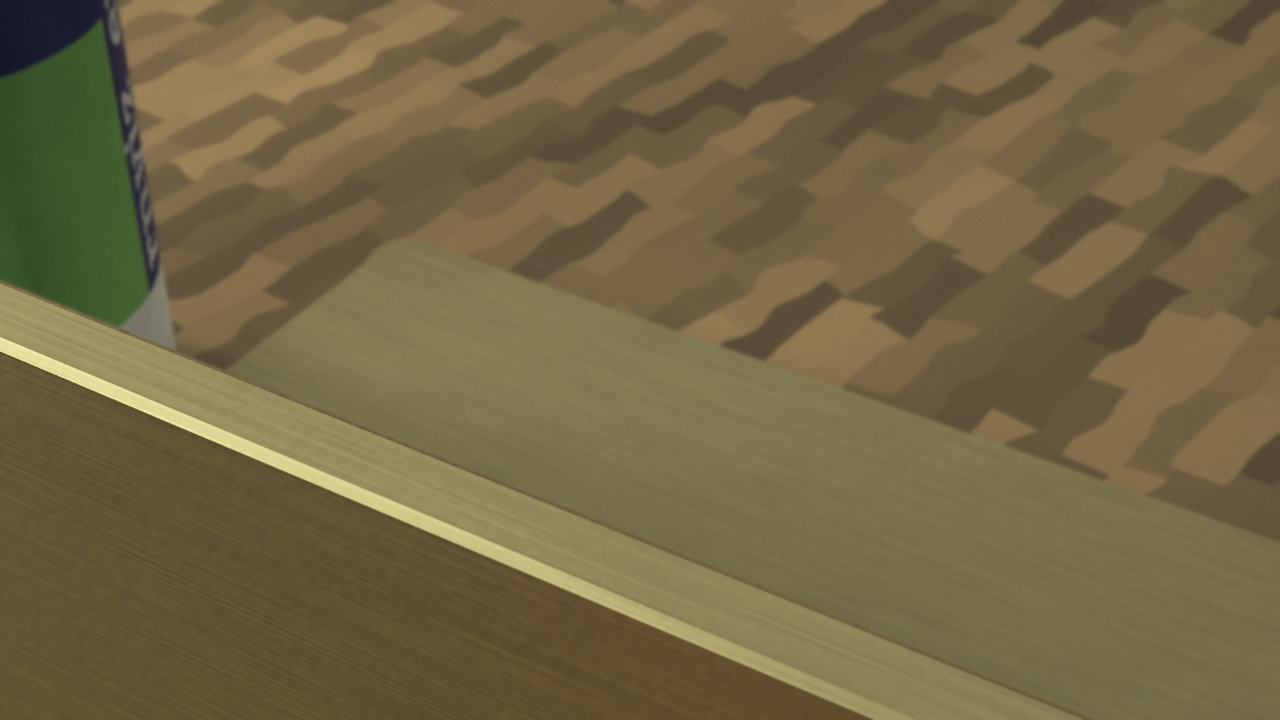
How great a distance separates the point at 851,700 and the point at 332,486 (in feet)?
0.183

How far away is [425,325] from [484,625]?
0.378m

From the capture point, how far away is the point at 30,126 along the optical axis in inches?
19.86

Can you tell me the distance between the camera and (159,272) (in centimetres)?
56.9

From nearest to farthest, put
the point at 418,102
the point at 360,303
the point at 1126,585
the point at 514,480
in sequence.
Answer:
the point at 1126,585
the point at 514,480
the point at 360,303
the point at 418,102

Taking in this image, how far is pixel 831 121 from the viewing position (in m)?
0.701

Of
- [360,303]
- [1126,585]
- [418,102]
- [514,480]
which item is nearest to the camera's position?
[1126,585]

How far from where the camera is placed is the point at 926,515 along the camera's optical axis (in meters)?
0.530

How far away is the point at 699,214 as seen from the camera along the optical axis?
659mm

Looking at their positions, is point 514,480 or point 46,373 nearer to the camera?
point 46,373

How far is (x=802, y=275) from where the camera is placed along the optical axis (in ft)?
2.077

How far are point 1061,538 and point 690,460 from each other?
89 millimetres

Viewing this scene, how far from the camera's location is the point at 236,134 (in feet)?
2.302

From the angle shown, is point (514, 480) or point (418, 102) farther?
point (418, 102)

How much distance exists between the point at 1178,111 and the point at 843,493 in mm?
228

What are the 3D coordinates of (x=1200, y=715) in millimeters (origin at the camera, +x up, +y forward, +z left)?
(-73, 476, -116)

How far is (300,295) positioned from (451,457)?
0.101 m

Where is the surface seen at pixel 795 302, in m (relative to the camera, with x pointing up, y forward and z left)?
(0.016, 0.622, -0.042)

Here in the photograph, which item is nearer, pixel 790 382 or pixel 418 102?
pixel 790 382

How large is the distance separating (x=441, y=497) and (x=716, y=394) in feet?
1.167

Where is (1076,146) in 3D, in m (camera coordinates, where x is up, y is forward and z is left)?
(0.064, 0.686, -0.130)

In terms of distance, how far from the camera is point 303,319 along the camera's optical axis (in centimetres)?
59.9

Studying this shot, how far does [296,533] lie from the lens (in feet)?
0.757
